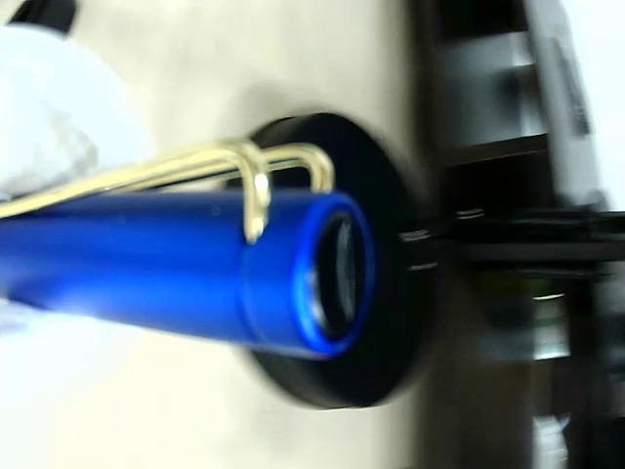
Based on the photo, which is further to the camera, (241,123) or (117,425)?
(241,123)

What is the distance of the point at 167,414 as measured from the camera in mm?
208

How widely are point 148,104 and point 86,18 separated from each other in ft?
0.17

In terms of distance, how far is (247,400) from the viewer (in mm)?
242

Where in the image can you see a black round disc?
[392,293]

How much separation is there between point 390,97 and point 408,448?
0.23 m

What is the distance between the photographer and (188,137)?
24.4cm

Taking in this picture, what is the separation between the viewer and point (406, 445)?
33.8 cm

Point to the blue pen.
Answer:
[175, 269]

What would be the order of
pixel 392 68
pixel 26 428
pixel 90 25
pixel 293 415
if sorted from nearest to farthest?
pixel 26 428, pixel 90 25, pixel 293 415, pixel 392 68

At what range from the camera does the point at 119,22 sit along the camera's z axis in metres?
0.21

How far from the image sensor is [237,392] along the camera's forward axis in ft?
0.78

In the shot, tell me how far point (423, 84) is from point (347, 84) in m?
0.10

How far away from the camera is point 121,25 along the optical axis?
0.703ft

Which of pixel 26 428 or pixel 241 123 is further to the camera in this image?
pixel 241 123

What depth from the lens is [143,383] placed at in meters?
0.20

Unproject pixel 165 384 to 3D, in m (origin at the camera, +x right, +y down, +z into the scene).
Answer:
(-0.067, 0.052, 0.209)

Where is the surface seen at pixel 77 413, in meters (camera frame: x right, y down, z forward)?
(-0.092, 0.058, 0.175)
